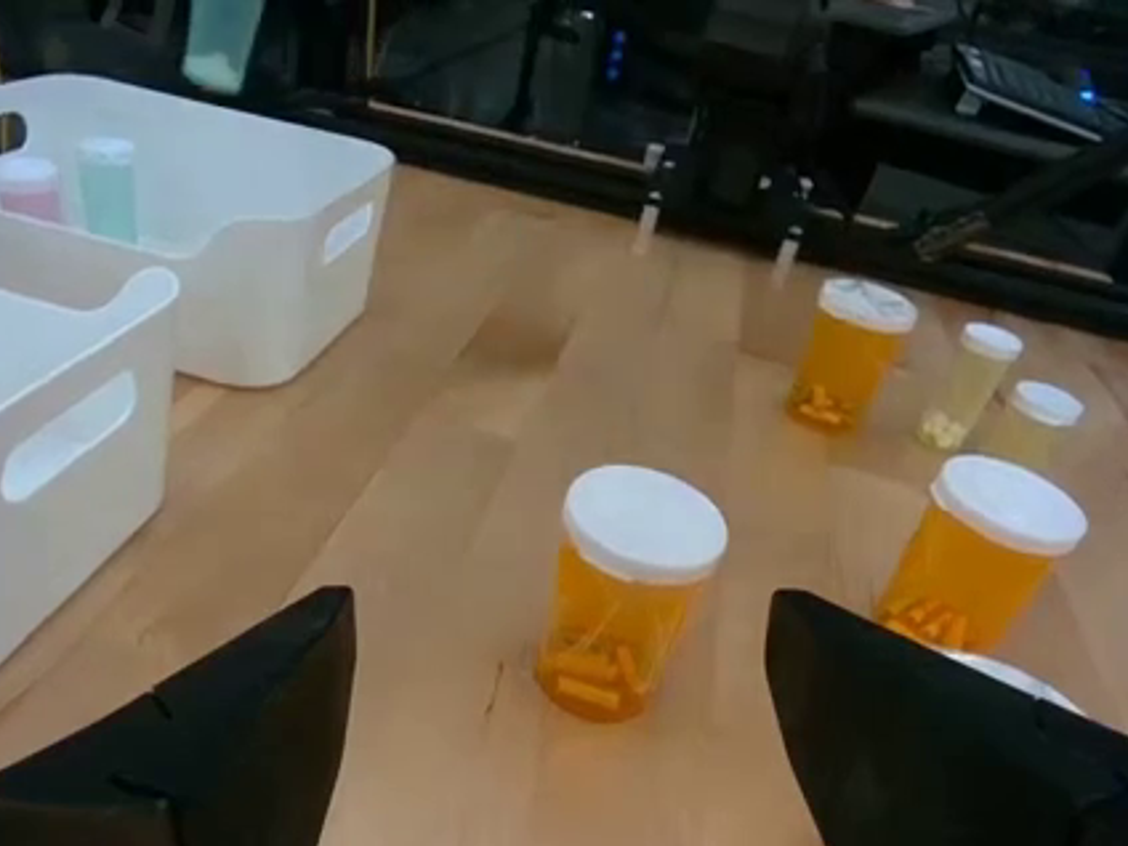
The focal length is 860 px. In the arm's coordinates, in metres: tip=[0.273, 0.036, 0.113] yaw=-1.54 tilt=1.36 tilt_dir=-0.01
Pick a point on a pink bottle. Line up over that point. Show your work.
Pink bottle: at (25, 184)
Where the gripper would land: below the picture
Gap right in the picture: about -0.206 m
Gap up in the picture: about 0.302 m
Picture right, in the arm's axes = (cos(yaw), sin(yaw)) = (cos(-1.54), sin(-1.54)) = (0.031, -1.000)
Picture up, in the arm's axes = (-sin(yaw), cos(yaw)) = (1.000, 0.031)
Move = gap right * picture right + gap up * picture up = -0.206 * (0.031, -1.000) + 0.302 * (1.000, 0.031) = (0.296, 0.215) m
Target = tip + move = (0.273, 0.036) + (0.296, 0.215) = (0.569, 0.251) m
Length of the move = sqrt(0.296^2 + 0.215^2) = 0.366 m
Lined up to begin with (within 0.02 m)? 0.366 >= 0.02, so no
